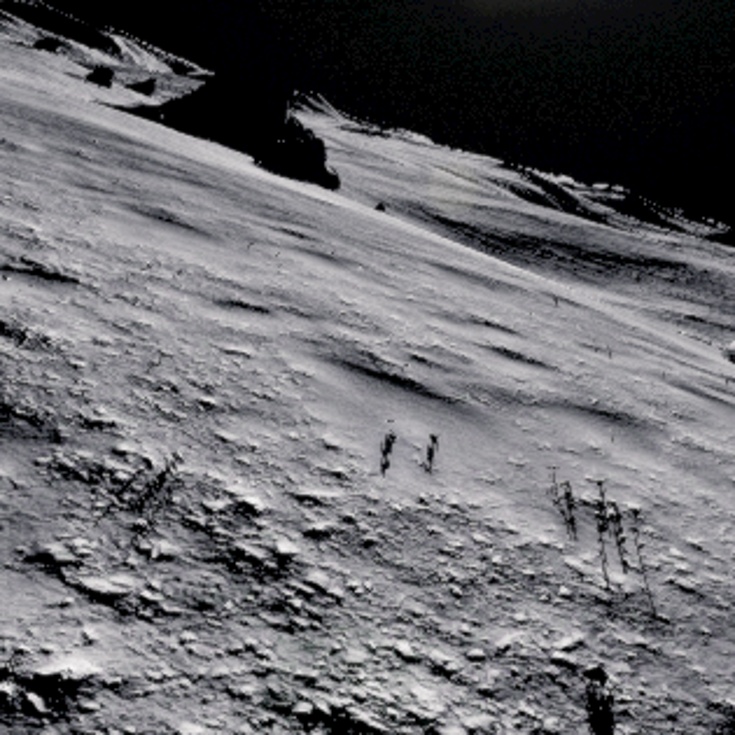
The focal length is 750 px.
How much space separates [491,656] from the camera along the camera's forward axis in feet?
8.00

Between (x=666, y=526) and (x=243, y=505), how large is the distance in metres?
2.19

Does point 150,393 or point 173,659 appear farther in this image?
point 150,393

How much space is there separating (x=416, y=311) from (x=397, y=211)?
186 feet

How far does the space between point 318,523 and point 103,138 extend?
13.2m

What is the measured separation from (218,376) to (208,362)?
7.7 inches

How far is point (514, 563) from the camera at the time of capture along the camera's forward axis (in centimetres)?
302

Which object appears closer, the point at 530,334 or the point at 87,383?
the point at 87,383

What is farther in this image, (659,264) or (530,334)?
(659,264)

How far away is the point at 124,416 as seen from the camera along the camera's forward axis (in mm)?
3300

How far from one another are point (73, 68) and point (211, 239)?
55.5 meters

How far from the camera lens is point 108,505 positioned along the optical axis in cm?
267

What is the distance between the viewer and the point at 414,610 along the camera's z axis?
2.56 m

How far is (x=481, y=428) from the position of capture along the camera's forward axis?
4.37 m

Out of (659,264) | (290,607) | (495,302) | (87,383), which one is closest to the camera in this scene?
(290,607)

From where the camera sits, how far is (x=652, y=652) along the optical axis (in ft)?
8.84

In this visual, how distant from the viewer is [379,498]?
10.6ft

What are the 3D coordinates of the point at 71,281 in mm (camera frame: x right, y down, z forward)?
(-1874, -578, 4943)

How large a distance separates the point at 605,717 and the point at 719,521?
2.11m

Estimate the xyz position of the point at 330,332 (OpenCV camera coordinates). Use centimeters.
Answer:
(-24, -27, 544)

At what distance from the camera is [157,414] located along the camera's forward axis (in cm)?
340

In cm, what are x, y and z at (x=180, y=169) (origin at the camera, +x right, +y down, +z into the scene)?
(-312, -342, 1277)

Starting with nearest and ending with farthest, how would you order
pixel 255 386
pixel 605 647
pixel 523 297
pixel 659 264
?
pixel 605 647, pixel 255 386, pixel 523 297, pixel 659 264
